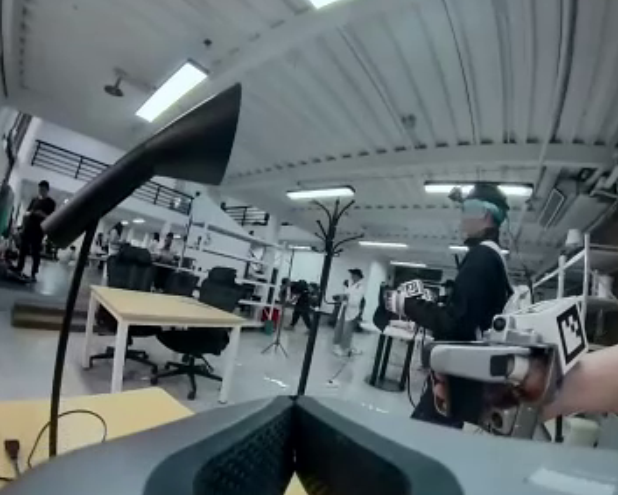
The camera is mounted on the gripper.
Q1. Next: point [359, 167] or point [382, 203], which is closer to the camera?
A1. point [359, 167]

Q2. Next: point [415, 202] or point [380, 347], which is closer to the camera?
A2. point [380, 347]

Q3. Next: point [181, 109] or point [298, 226], which is closer to the camera?
A3. point [181, 109]

Q4. Depth estimate for point [449, 250], please. (Unit: meters) Just the number.
A4. 5.19

